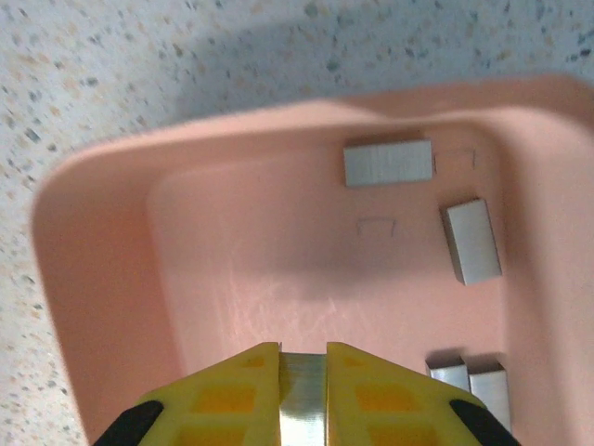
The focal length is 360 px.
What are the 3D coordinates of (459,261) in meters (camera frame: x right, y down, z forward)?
(0.051, 0.011, 0.115)

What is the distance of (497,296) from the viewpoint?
0.12m

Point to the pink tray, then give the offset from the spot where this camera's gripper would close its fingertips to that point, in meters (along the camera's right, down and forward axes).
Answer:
(97, 279), offset (-0.056, -0.020, 0.005)

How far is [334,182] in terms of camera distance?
0.383 feet

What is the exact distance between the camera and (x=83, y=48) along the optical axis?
0.12m

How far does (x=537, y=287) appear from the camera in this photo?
103mm

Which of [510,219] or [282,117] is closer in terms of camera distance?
[282,117]

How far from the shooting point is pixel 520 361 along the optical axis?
11.8 centimetres

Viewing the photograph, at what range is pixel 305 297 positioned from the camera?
125mm

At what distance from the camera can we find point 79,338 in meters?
0.09

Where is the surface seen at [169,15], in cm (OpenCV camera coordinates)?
(-4.0, -6.5, 11.1)

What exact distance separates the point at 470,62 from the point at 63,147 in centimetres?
13.4

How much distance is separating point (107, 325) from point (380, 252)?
8.4 cm

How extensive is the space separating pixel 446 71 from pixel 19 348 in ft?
0.59

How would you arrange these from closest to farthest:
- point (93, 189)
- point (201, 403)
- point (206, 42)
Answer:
point (201, 403), point (93, 189), point (206, 42)

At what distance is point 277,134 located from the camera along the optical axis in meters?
0.11

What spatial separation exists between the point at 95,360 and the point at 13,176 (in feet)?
0.25
